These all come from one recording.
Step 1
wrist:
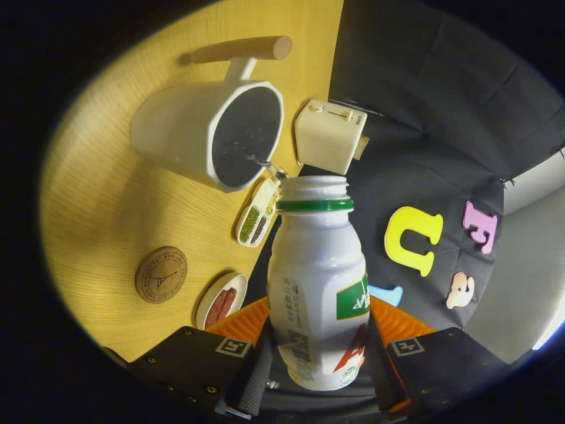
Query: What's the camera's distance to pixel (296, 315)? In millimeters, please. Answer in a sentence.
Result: The range from the camera to pixel (296, 315) is 82 mm.
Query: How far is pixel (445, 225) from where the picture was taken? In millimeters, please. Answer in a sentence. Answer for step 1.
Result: Seen from the camera, pixel (445, 225) lies at a depth of 601 mm.
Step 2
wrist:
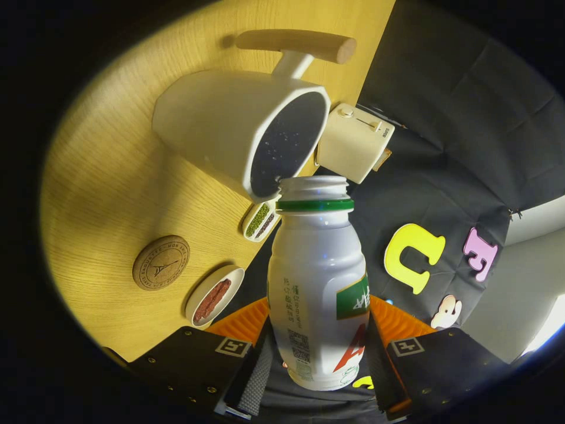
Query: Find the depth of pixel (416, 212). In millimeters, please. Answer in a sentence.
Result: Pixel (416, 212) is at a depth of 637 mm.
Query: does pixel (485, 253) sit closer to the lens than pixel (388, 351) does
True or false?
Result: False.
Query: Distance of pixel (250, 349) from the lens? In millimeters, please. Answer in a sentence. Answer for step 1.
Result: Relative to the camera, pixel (250, 349) sits at a depth of 66 mm.
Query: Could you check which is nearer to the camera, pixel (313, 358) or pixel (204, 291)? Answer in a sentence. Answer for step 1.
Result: The nearer to the camera, of pixel (313, 358) and pixel (204, 291), is pixel (313, 358).
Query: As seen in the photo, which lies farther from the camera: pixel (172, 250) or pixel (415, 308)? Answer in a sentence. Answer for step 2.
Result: Comparing pixel (415, 308) and pixel (172, 250), the more distant object is pixel (415, 308).
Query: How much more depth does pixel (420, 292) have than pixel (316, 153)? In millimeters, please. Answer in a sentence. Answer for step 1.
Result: The camera's distance to pixel (420, 292) is greater than its distance to pixel (316, 153) by 108 mm.
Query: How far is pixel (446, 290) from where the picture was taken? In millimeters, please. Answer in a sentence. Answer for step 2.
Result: The distance from the camera to pixel (446, 290) is 556 mm.
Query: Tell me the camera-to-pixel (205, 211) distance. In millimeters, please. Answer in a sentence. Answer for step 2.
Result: Measured from the camera, pixel (205, 211) is 250 mm away.
